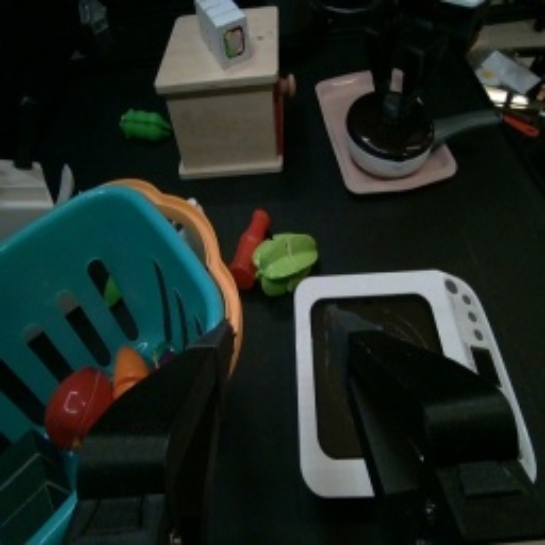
more remote of the surface at <228, 443> and the surface at <356, 120> - the surface at <356, 120>
more remote of the surface at <62, 254> and the surface at <286, 73> - the surface at <286, 73>
more remote of the surface at <113, 203> and the surface at <137, 454> - the surface at <113, 203>
the surface at <13, 307> camera range - 24.7 centimeters
